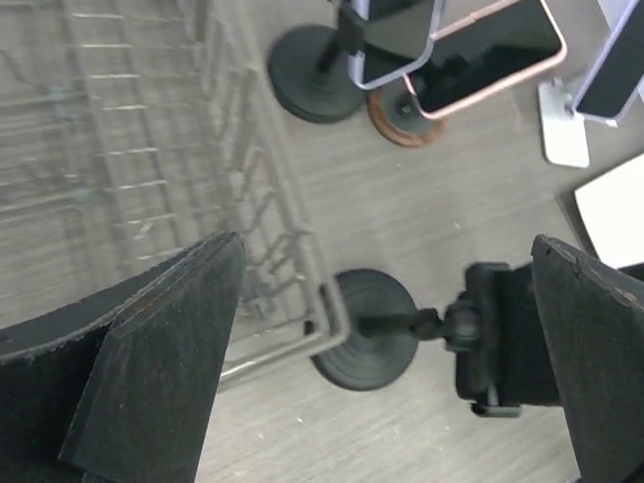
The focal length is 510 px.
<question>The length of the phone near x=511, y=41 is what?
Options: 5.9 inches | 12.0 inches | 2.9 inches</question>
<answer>5.9 inches</answer>
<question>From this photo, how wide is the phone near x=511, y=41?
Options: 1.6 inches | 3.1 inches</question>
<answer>3.1 inches</answer>
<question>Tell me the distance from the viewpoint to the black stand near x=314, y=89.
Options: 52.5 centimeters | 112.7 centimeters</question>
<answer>52.5 centimeters</answer>
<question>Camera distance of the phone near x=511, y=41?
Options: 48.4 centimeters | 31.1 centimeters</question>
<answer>48.4 centimeters</answer>
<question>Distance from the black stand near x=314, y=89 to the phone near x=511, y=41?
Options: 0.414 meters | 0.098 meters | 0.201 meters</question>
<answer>0.201 meters</answer>
